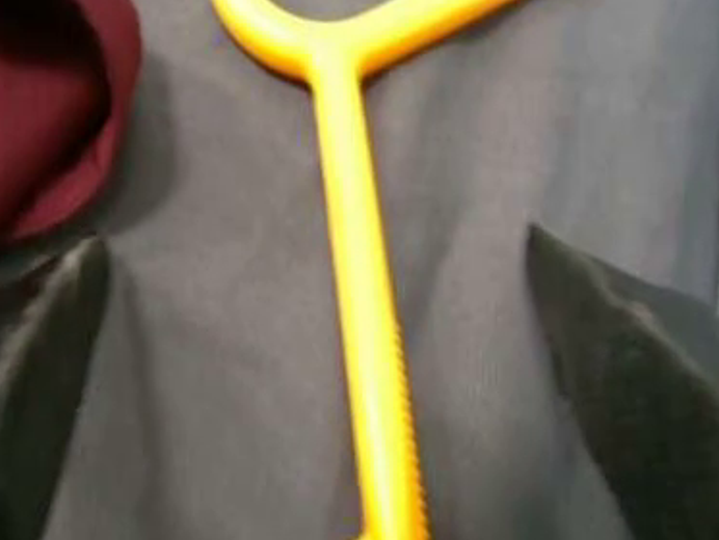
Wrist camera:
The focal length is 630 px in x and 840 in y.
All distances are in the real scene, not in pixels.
* **point (0,135)–point (540,296) distance:** 0.114m.
* **point (74,272) range from camera:** 0.106m.
* **point (261,89) depth from viewpoint:** 0.154m.
